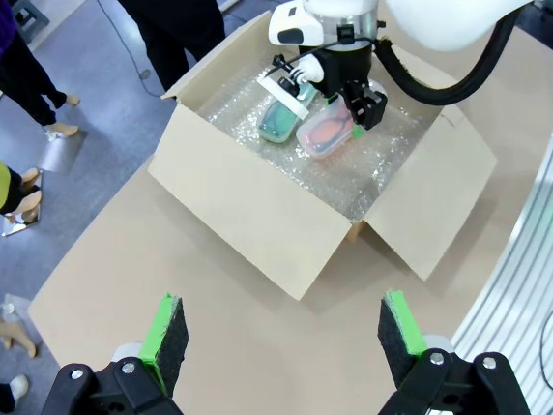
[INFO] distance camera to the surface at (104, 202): 66.7in
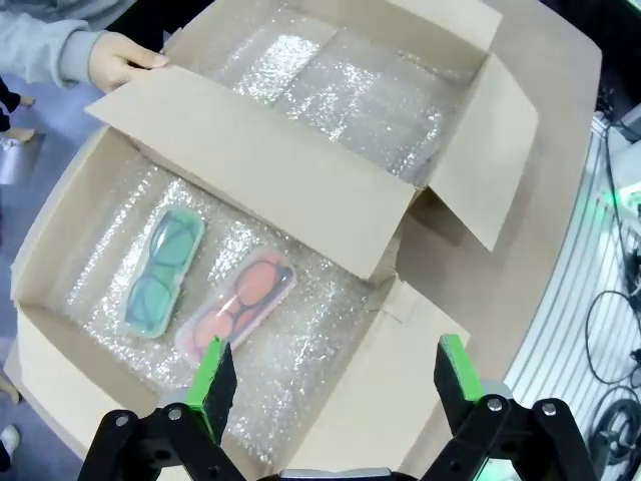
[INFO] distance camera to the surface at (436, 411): 15.7in
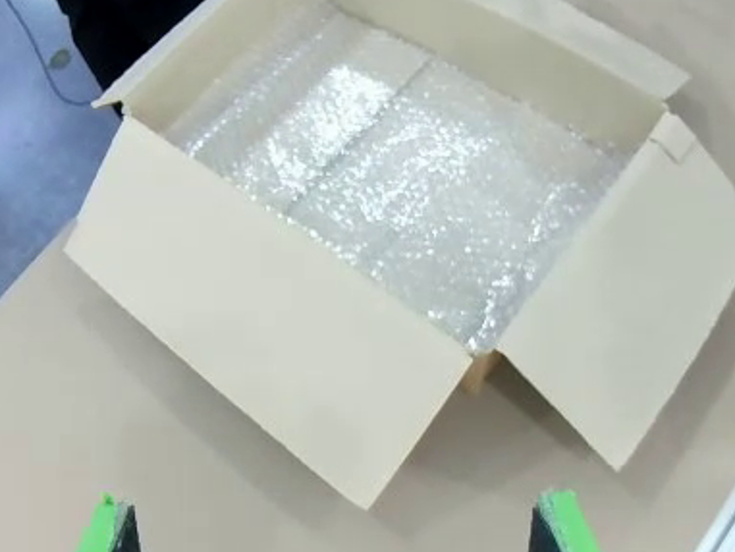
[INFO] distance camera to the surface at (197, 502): 19.5in
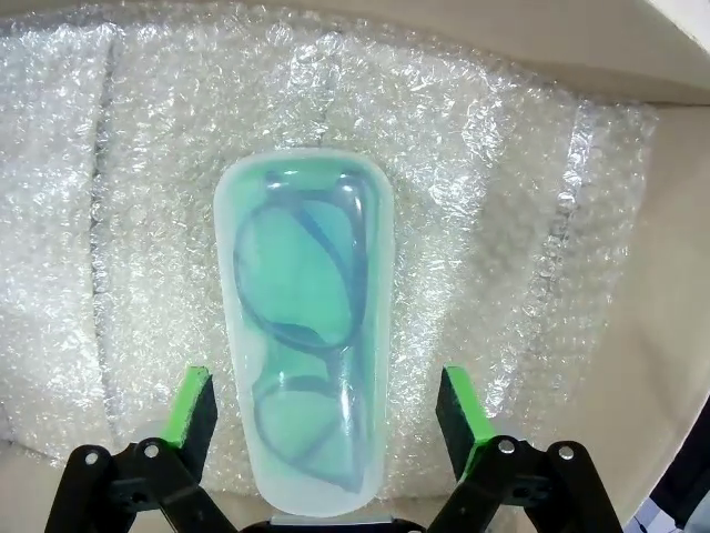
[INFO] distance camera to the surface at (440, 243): 6.5in
